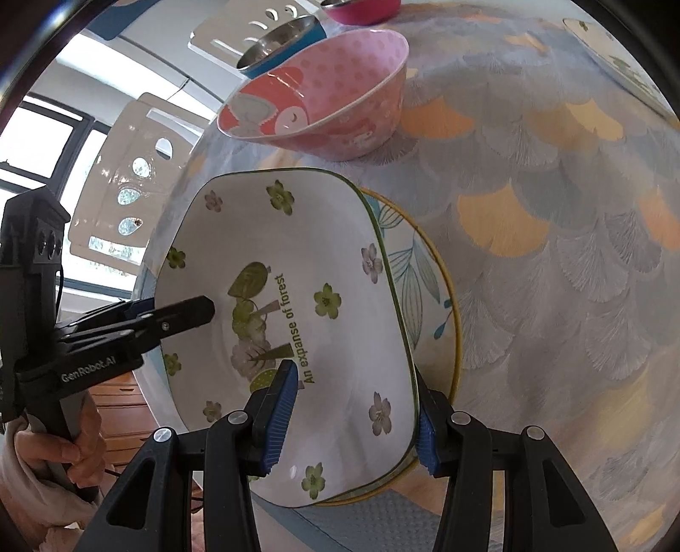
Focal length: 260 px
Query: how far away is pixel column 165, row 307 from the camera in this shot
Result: 13.6 centimeters
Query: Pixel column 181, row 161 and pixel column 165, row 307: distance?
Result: 44.4 centimeters
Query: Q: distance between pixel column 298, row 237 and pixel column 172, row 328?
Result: 9.2 centimeters
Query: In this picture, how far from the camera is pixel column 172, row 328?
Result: 13.1 centimeters
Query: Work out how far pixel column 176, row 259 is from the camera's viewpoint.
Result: 14.0 centimeters
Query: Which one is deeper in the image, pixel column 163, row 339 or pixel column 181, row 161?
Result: pixel column 181, row 161
